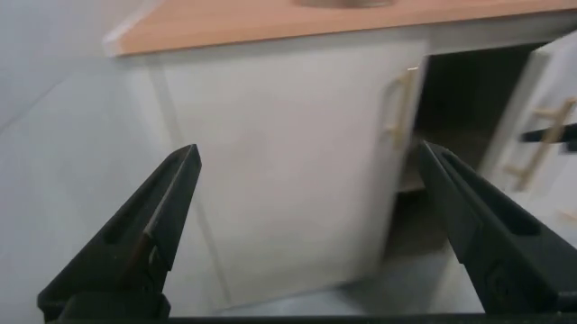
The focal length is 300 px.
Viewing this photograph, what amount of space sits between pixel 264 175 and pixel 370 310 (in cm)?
59.5

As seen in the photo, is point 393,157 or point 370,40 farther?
point 393,157

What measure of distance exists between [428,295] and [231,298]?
577 mm

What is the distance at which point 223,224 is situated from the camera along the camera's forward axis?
52.4 cm

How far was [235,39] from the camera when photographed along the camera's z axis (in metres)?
0.334

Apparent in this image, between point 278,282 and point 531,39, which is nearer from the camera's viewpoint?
point 531,39

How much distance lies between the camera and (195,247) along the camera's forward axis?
54.3cm

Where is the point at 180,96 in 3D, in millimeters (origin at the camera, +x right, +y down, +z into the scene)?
(-131, -84, 360)

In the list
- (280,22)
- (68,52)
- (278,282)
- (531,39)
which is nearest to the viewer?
(68,52)

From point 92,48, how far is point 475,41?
48.7 centimetres

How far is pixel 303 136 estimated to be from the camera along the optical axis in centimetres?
44.7

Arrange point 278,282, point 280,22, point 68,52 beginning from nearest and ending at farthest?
point 68,52
point 280,22
point 278,282

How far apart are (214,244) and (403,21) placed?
1.545 feet

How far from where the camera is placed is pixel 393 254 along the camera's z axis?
815 mm

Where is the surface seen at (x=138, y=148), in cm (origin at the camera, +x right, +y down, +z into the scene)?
(-18.2, -2.0, 35.7)

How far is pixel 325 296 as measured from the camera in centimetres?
85.6

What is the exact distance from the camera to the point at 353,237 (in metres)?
0.658

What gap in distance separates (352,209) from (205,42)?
0.414 meters

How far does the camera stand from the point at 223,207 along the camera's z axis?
0.497m

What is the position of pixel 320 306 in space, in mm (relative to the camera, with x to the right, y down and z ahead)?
(93, 404, 835)

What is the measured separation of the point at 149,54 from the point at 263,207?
0.303 meters

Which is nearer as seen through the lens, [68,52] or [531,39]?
[68,52]

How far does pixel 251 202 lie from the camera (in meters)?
0.509
